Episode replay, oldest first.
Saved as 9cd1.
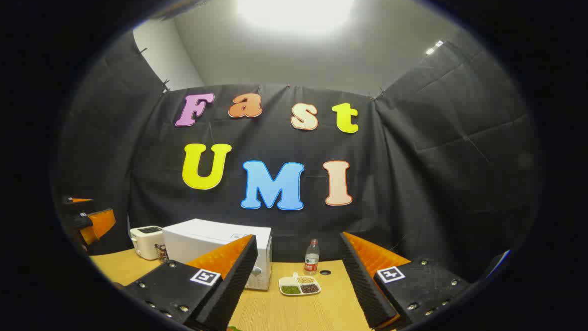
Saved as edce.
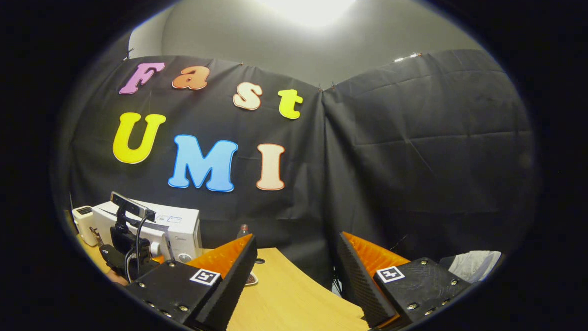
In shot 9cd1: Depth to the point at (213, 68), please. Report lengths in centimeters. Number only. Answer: 188.8
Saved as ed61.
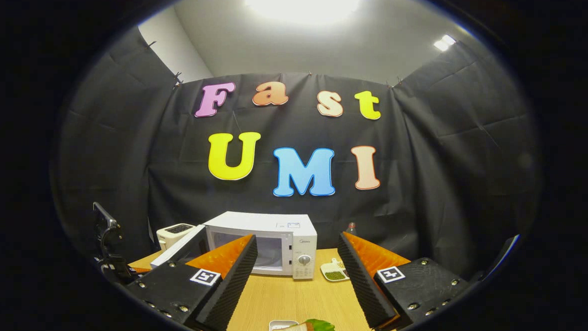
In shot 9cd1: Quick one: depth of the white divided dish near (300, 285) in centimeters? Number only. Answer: 45.7
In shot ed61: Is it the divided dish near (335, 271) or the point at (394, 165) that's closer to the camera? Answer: divided dish near (335, 271)
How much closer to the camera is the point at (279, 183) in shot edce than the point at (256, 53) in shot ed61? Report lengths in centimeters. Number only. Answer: 85.1
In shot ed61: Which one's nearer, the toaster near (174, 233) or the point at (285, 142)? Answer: toaster near (174, 233)
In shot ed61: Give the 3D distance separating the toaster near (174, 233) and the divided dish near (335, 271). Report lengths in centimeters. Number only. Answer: 67.3
